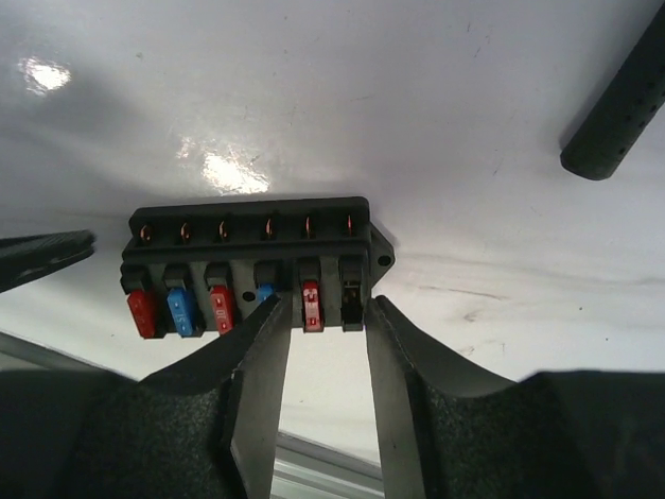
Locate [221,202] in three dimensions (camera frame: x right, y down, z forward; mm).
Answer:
(-44, -19, 167)

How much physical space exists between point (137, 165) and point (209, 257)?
0.05 metres

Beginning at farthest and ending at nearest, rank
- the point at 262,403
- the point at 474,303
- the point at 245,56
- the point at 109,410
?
the point at 474,303, the point at 245,56, the point at 262,403, the point at 109,410

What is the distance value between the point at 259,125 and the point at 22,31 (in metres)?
0.08

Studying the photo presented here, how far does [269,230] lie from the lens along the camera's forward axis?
0.15 m

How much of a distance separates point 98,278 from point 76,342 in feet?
0.16

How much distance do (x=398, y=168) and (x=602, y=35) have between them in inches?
3.06

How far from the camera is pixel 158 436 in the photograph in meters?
0.05

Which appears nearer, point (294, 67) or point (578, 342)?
point (294, 67)

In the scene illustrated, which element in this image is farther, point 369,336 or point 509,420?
point 369,336

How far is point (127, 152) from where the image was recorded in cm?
15.6

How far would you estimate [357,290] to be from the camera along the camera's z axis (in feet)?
0.51

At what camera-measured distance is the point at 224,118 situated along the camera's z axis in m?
0.15

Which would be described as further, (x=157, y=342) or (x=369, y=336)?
(x=157, y=342)

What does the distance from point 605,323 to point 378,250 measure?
126 mm

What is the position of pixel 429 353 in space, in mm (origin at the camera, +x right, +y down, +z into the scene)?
(21, 22, 89)

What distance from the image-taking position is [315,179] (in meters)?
0.16

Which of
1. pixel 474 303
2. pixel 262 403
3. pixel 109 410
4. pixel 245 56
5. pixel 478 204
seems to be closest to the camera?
pixel 109 410

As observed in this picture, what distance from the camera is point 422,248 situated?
0.587 feet

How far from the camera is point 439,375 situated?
7.6cm

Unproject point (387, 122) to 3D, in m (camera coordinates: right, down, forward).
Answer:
(0.020, -0.045, 0.149)

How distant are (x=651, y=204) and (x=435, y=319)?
0.10 m

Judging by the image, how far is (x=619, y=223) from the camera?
0.17 meters
